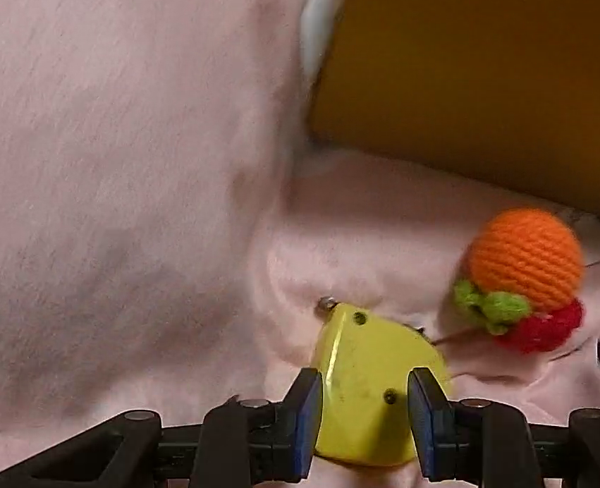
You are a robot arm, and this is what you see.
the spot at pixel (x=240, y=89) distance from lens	152 mm.
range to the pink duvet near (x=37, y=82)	96 mm.
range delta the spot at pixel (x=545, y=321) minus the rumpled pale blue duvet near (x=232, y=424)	Rumpled pale blue duvet not found.
